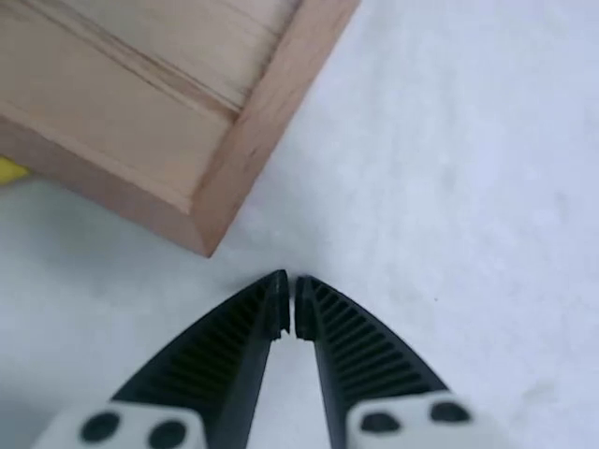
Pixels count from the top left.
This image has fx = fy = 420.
What's the distance to pixel [343, 372] from the camera position? 8.8 cm
Which has the larger distance to the camera, pixel [417, 113] or pixel [467, 418]? pixel [417, 113]
I'd like the distance from the camera to pixel [322, 149]. 10.7 cm
What's the as-the-crow-flies distance from pixel [517, 275] to pixel [322, 149]? 6.6 cm
Guess how far pixel [517, 275] is from the lens. 12.1 cm
What is the distance between pixel [42, 202] and pixel [343, 372], measured point to point? 9.2 cm
